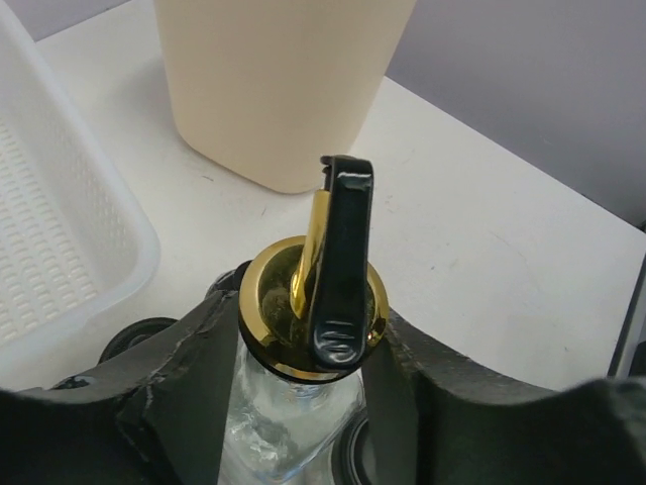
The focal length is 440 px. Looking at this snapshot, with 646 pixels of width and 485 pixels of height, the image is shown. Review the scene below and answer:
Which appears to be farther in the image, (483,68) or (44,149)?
(483,68)

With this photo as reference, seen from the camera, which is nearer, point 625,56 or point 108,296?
point 108,296

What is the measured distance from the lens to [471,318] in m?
0.418

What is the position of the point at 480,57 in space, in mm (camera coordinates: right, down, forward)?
(204, -240, 579)

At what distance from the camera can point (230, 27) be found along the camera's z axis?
30.8 cm

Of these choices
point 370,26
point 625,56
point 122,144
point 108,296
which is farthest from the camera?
point 625,56

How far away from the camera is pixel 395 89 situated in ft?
1.908

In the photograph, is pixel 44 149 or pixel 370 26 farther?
pixel 44 149

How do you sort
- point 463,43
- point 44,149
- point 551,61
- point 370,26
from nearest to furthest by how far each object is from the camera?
point 370,26 → point 44,149 → point 551,61 → point 463,43

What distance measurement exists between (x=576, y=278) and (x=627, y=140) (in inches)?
8.14

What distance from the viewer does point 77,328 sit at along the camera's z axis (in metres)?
0.239

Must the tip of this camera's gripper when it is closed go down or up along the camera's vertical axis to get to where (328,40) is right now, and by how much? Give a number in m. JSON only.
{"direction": "up", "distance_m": 0.155}

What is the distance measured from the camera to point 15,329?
1.064 ft

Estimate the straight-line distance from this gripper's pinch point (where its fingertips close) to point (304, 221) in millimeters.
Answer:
292

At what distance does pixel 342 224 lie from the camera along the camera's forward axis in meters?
0.104

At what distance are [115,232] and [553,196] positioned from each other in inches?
18.89

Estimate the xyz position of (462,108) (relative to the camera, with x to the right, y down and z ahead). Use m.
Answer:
(0.197, -0.189, 0.632)

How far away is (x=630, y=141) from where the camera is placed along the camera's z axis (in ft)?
1.795

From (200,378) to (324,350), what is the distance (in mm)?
28

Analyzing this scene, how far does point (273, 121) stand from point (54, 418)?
1.138 ft

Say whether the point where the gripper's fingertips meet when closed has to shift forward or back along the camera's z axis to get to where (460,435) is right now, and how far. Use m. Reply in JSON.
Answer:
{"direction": "back", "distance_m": 0.094}

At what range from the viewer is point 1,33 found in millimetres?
358

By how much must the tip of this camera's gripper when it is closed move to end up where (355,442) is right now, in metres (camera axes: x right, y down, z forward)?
(0.026, 0.085, 0.082)

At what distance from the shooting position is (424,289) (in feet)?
1.393

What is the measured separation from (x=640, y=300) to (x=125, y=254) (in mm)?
509

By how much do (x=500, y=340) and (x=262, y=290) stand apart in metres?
0.347

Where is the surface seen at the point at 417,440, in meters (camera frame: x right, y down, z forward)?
(0.016, 0.033, 0.073)
